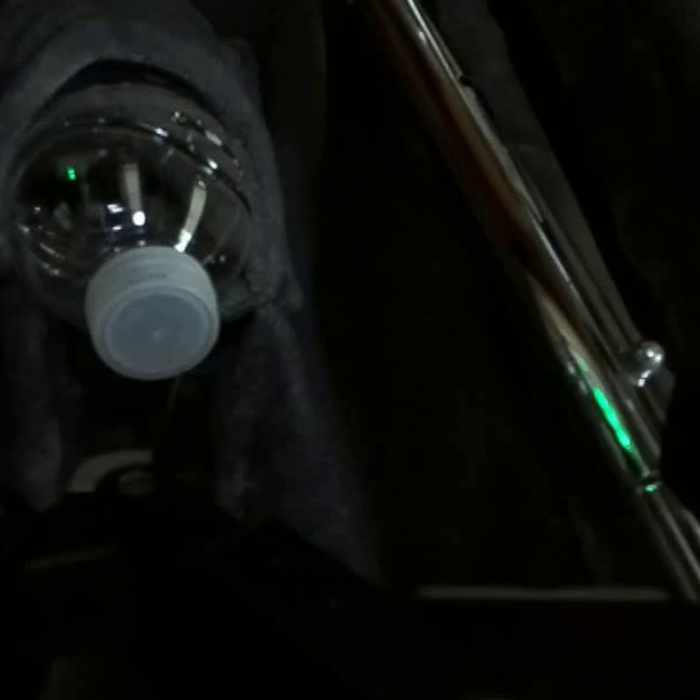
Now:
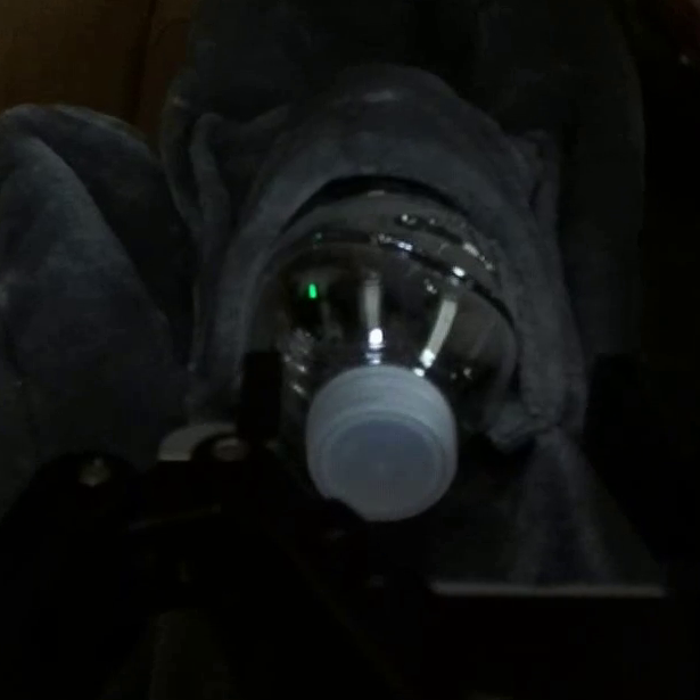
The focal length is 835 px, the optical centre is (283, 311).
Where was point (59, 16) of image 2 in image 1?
out of view
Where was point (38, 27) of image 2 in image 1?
out of view
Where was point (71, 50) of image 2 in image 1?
out of view
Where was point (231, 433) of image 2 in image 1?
on the gripper
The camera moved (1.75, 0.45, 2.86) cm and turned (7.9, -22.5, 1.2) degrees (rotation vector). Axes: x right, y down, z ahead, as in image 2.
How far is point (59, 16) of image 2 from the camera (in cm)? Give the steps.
Same point in image 1: out of view, so can't triangulate
Depth by eye ≈ 72.1 cm
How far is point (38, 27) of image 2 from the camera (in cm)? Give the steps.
Same point in image 1: out of view, so can't triangulate
Depth by eye ≈ 72.4 cm
